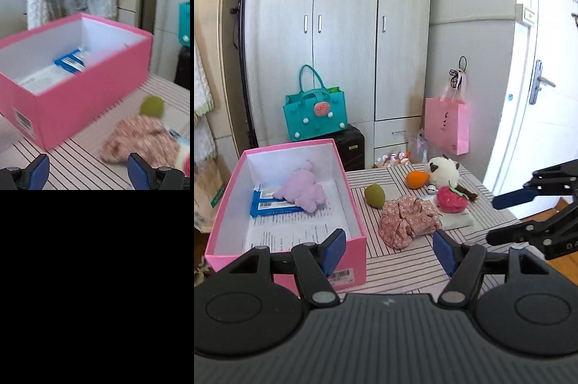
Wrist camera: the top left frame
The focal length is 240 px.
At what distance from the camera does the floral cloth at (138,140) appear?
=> 0.282 m
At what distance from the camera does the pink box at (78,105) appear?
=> 0.344 m
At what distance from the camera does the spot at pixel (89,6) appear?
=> 1.350 m
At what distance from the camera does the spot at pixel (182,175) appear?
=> 0.097 m
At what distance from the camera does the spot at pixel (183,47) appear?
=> 0.979 m
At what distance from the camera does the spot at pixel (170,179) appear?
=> 0.094 m
